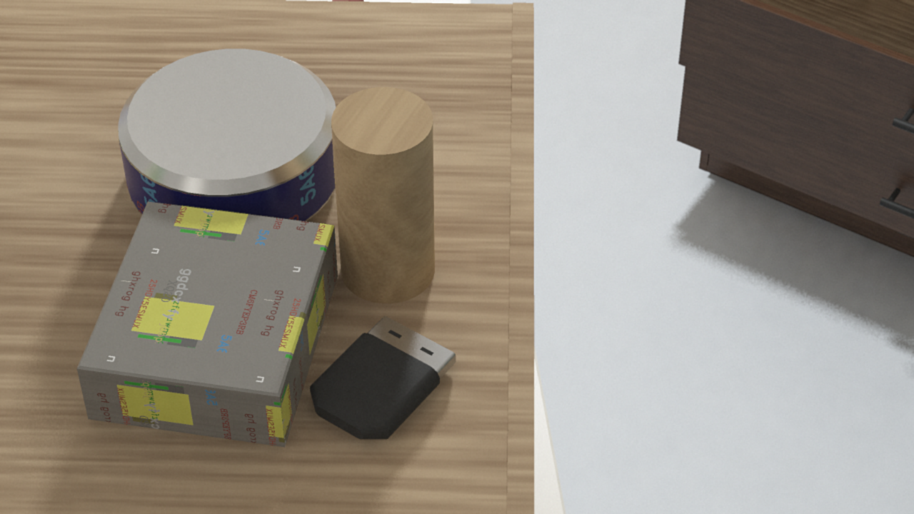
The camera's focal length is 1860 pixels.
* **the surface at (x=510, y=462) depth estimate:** 64 centimeters
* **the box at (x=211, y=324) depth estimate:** 65 centimeters
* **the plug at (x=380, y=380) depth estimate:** 66 centimeters
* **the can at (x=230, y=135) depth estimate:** 71 centimeters
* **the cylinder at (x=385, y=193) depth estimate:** 66 centimeters
